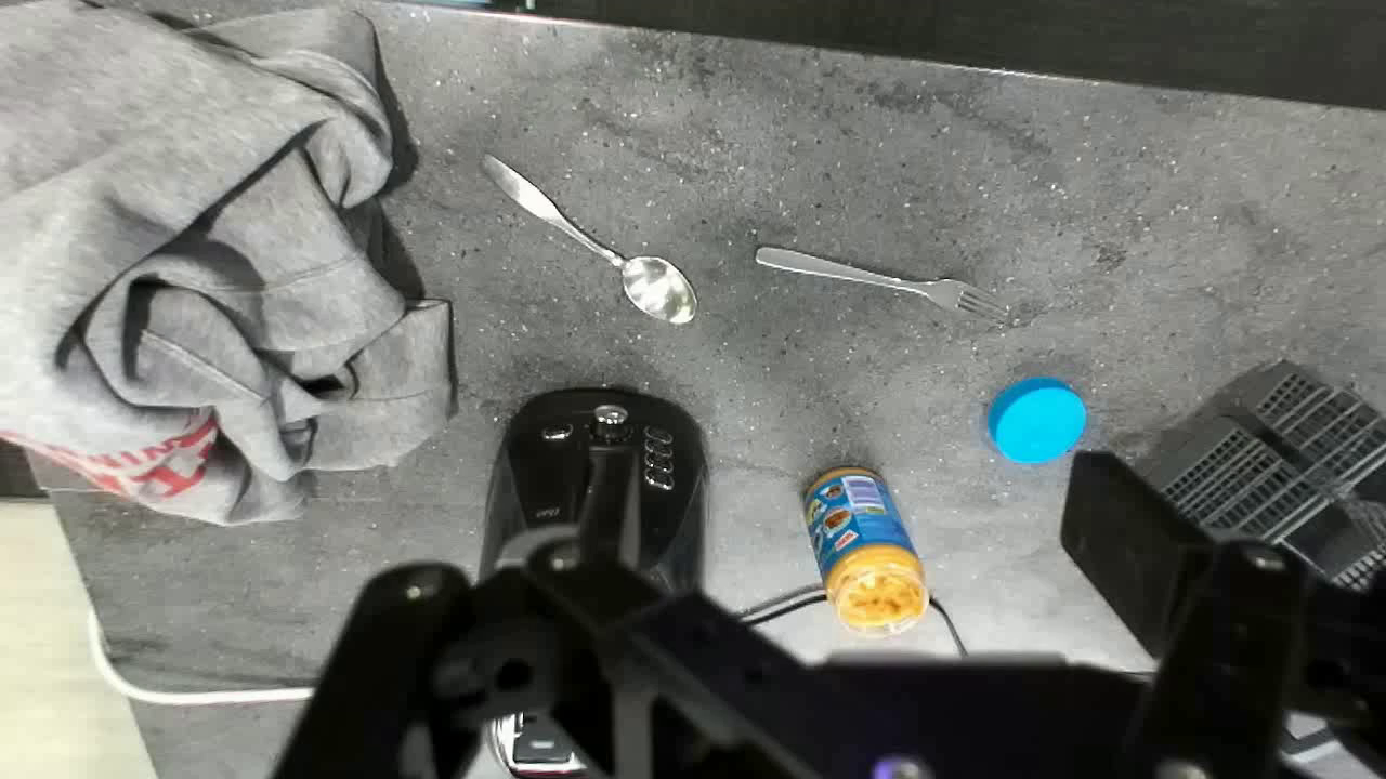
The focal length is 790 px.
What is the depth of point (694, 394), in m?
0.612
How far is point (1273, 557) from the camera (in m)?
0.115
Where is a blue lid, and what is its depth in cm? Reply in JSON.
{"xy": [1036, 418], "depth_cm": 61.7}
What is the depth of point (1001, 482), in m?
0.684
